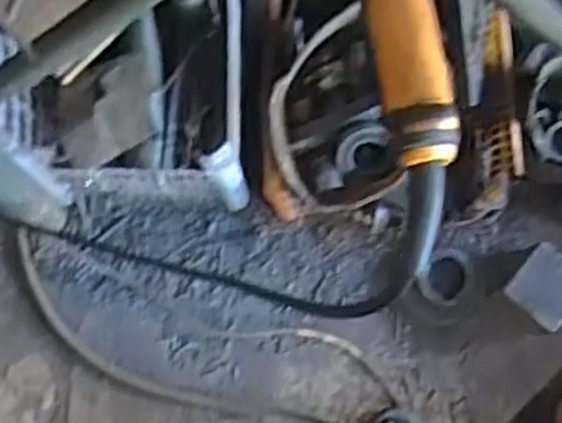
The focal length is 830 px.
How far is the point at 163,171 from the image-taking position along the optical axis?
1.112 meters

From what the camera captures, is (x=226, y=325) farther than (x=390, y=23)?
Yes

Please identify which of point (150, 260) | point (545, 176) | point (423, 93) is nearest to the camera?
point (423, 93)

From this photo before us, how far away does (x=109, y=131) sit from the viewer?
116.4 cm

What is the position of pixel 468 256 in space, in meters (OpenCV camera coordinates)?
(0.277, 0.067, 1.208)

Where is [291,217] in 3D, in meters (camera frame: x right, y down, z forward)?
(0.016, 0.010, 1.243)

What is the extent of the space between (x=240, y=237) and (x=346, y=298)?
18.6cm

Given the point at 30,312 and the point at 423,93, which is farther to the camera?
the point at 30,312

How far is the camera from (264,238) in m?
1.265

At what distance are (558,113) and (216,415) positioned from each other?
67.9 cm

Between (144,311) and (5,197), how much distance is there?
0.925 ft

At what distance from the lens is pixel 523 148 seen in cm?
115.1

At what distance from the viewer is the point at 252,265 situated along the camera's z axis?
1.258m

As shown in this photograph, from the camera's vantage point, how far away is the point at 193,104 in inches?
46.16

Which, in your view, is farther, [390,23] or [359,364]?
[359,364]

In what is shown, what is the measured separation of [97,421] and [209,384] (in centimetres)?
17.4

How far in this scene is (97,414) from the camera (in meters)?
1.241

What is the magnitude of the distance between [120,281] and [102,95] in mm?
284

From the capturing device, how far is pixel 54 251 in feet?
4.172

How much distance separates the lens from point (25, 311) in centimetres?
126.3

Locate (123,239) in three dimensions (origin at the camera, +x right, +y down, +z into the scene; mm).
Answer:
(-237, 44, 1274)

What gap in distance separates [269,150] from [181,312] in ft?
0.963

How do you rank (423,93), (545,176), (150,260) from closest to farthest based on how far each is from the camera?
(423,93) → (545,176) → (150,260)
